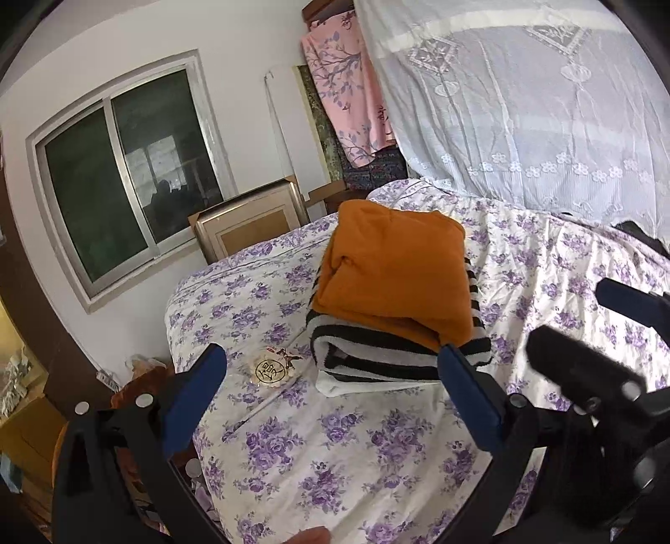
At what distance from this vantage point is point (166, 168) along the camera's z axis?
1.14 metres

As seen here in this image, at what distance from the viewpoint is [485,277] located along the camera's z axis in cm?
42.6

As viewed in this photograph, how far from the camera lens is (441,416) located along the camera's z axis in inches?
9.86

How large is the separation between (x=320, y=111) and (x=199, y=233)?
100.2 cm

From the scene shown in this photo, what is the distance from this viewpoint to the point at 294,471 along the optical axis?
231 millimetres

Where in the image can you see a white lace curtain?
[524, 105]

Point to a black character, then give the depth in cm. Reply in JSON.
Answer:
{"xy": [272, 370], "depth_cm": 36.9}

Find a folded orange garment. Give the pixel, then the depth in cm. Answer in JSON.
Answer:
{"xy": [394, 272], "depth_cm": 23.0}

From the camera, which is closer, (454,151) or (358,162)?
(454,151)

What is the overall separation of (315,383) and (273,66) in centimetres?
162.2

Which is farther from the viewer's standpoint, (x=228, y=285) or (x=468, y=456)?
(x=228, y=285)

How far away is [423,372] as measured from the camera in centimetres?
23.0

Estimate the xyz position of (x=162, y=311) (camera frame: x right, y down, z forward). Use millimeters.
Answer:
(-1043, 230, 1334)

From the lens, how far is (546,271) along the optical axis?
1.242ft

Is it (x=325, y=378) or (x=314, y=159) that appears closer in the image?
(x=325, y=378)

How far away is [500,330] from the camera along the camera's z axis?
0.32m

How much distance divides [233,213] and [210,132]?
19.85 inches

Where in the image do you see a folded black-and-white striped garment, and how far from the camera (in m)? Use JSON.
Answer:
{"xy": [377, 356], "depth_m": 0.223}

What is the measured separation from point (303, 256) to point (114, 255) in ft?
4.19

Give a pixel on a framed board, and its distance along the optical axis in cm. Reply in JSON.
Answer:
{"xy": [251, 222], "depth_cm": 140.0}

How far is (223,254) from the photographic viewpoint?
1.38 meters

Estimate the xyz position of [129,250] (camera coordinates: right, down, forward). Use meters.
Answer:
(-1.182, -0.140, 1.163)

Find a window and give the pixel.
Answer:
(126, 176)
